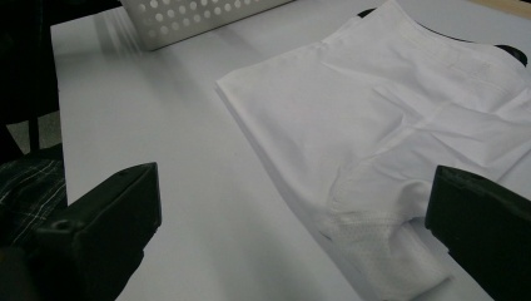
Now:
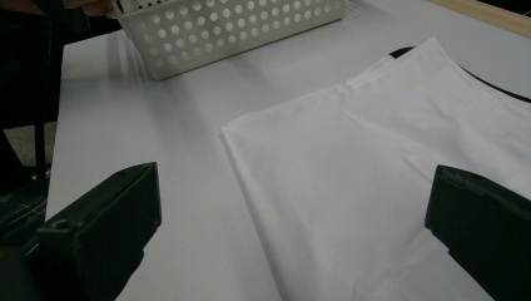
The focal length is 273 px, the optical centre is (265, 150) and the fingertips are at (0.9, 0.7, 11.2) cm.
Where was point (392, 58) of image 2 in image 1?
[359, 18]
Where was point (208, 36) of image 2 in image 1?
[196, 8]
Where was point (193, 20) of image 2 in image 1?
out of view
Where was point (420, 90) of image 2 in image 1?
[383, 41]
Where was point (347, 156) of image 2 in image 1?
[327, 93]
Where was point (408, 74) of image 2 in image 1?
[373, 29]
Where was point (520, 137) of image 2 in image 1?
[460, 66]
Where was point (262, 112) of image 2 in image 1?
[251, 67]
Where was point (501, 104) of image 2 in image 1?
[446, 45]
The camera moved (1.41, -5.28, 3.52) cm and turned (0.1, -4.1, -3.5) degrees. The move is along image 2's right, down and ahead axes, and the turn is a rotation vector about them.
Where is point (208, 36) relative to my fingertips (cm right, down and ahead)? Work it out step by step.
Match in image 1: (196, 8)
Lens distortion: small
Without the rotation = (196, 8) rotated by (-0.1, 4.1, 3.5) degrees = (225, 7)
Disparity in y = 7 − 36 = -29 px
Pixels from centre = 7 − 150 = -143 px
Depth = (focal length × move down − pixels from centre × move ahead) / disparity = (273 × (-5.28) − (-143) × 3.52) / (-29) = (-1441.44 − (-503.36)) / (-29) = -938.08 / (-29) = 32.3 cm
Right of the camera = (x − centre x) × depth / focal length = (208 − 265) × 32.3 / 273 = -6.7 cm
Down from the camera = (y − centre y) × depth / focal length = (36 − 150) × 32.3 / 273 = -13.5 cm
Offset = (right, down, depth) − fingertips = (-6.7, -13.5, 32.3) − (0.9, 0.7, 11.2) = (-7.6, -14.2, 21.1) cm
Is that point where the fingertips would close? no
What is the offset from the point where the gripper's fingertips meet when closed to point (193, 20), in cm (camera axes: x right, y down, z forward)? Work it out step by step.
Match in image 1: out of view, so can't triangulate
Depth by eye ≈ 29.4 cm
Right of the camera = (x − centre x) × depth / focal length = (193 − 265) × 29.4 / 273 = -7.8 cm
Down from the camera = (y − centre y) × depth / focal length = (20 − 150) × 29.4 / 273 = -14.0 cm
Offset = (right, down, depth) − fingertips = (-7.8, -14.0, 29.4) − (0.9, 0.7, 11.2) = (-8.7, -14.7, 18.2) cm
Is that point where the fingertips would close? no
